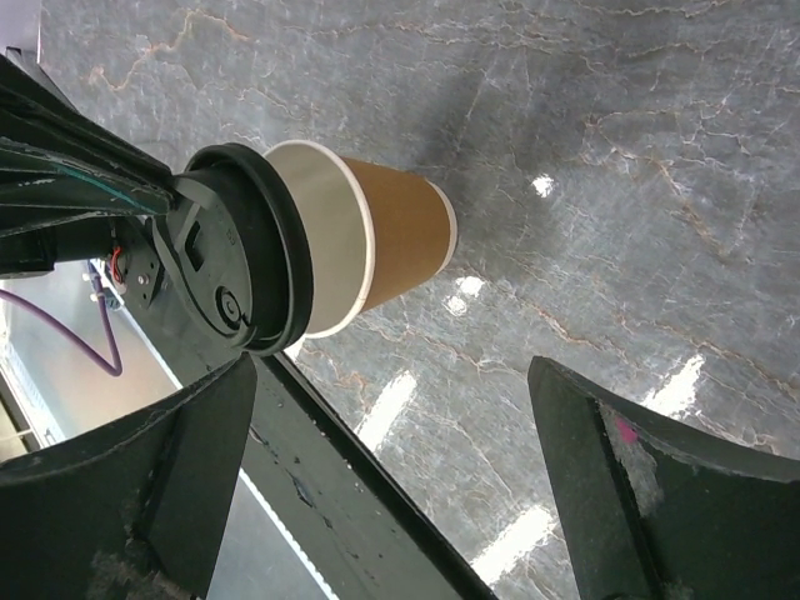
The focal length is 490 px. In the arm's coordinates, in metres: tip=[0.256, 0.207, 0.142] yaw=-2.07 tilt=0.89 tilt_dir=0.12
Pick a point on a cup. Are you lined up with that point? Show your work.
Cup: pixel (400, 238)
Spot straight below the gripper: (542, 302)
Error right in the image ≈ -0.041 m
Error up in the image ≈ 0.036 m
Image right, in the arm's axes = (cos(yaw), sin(yaw)) = (cos(-2.07), sin(-2.07)) = (-0.479, -0.878)
Image up, in the arm's axes = (-sin(yaw), cos(yaw)) = (0.878, -0.479)
Move = error right × image right + error up × image up = -0.041 × (-0.479, -0.878) + 0.036 × (0.878, -0.479) = (0.051, 0.019) m
Target = tip + move = (0.256, 0.207) + (0.051, 0.019) = (0.307, 0.226) m
Length of the move = √(0.051² + 0.019²) = 0.054 m
Lined up (within 0.02 m)? 0.054 ≥ 0.02, so no
